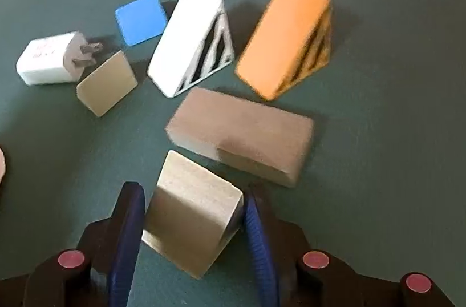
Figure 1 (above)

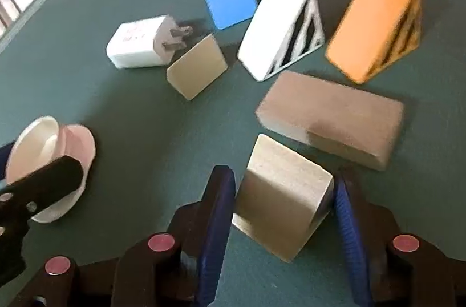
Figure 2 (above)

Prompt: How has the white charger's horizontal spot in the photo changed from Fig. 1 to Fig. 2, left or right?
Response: right

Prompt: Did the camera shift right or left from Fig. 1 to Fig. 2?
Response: left

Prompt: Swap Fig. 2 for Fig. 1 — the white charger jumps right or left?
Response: left

